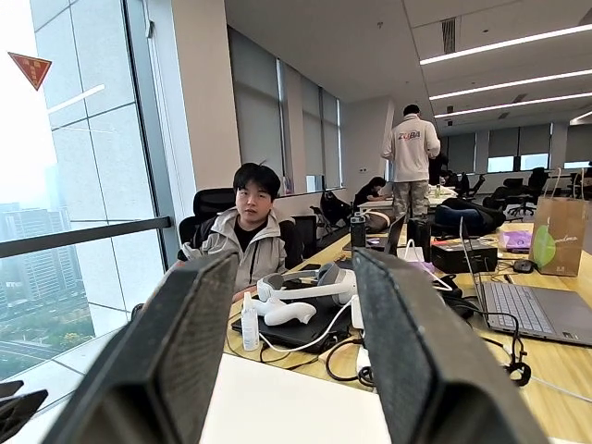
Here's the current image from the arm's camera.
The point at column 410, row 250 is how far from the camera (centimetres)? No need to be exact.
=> 105 centimetres.
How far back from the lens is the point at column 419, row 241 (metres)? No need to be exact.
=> 1.07 metres.
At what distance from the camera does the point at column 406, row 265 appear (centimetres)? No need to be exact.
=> 8 centimetres.
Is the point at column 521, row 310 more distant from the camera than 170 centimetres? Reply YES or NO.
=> NO.
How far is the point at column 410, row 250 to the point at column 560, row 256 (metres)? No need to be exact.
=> 0.48 metres.
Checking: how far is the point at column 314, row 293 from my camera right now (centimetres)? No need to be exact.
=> 75 centimetres.
